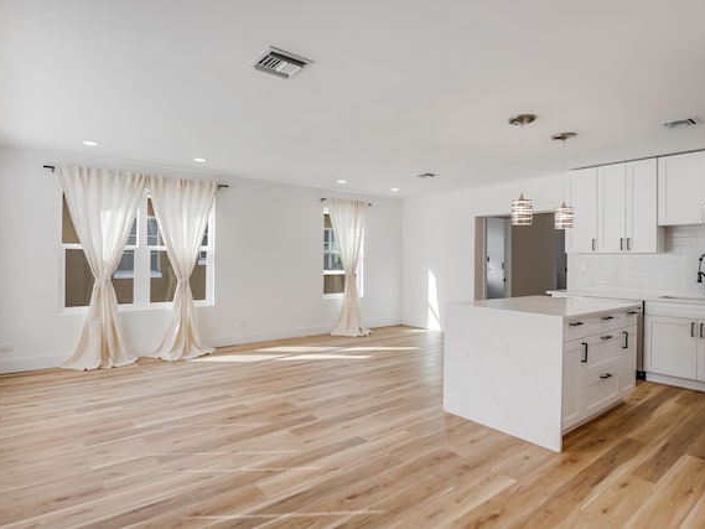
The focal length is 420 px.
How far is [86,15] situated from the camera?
6.88 feet

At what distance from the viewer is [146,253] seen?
5472mm

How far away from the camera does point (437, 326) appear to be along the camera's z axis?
759 cm

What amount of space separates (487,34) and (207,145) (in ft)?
10.4

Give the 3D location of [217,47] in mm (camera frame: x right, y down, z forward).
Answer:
(-786, -1260, 2432)

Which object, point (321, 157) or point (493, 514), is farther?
point (321, 157)

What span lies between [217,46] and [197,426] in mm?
2699

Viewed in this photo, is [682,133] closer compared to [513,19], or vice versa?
[513,19]

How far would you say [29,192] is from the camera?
4.66 meters

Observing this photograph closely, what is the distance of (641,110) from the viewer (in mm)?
3429

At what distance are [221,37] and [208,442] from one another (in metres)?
2.63

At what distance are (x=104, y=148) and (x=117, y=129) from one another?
0.83 meters

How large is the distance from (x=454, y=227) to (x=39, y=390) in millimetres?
6118

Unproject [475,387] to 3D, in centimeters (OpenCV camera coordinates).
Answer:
(98, 99, 343)

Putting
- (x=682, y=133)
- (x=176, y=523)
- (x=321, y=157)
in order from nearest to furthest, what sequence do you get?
(x=176, y=523) → (x=682, y=133) → (x=321, y=157)

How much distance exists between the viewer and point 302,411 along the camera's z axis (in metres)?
3.61

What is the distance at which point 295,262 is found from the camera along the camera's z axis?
6.83 metres

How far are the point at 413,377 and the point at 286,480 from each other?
7.91 feet

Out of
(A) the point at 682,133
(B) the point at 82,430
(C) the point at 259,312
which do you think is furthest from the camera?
(C) the point at 259,312

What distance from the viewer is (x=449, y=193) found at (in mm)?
7422

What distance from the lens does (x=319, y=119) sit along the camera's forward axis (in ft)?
12.0

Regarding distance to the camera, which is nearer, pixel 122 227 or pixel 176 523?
pixel 176 523

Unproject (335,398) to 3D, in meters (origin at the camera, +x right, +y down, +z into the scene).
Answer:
(-0.17, 1.26, 3.96)
